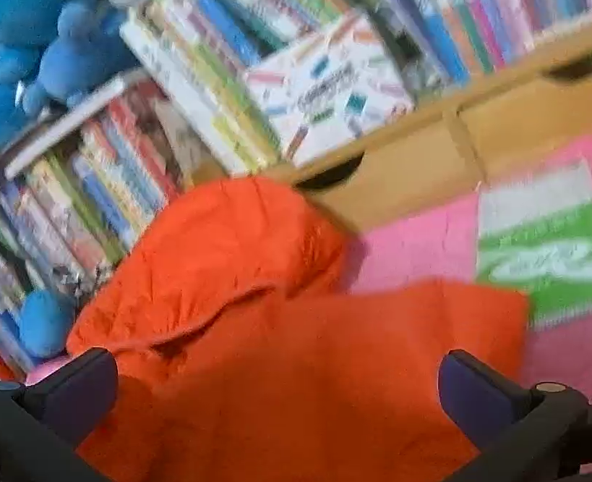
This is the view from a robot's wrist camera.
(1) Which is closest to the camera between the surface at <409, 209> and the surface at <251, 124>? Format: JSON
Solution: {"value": "surface at <409, 209>"}
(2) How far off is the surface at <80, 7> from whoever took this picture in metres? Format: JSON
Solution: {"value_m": 0.470}
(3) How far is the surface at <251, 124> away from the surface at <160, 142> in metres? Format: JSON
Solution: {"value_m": 0.092}
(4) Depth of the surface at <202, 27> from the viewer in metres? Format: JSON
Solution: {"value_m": 0.497}
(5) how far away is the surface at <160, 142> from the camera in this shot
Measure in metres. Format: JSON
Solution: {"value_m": 0.506}
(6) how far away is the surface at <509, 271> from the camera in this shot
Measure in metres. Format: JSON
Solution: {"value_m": 0.322}
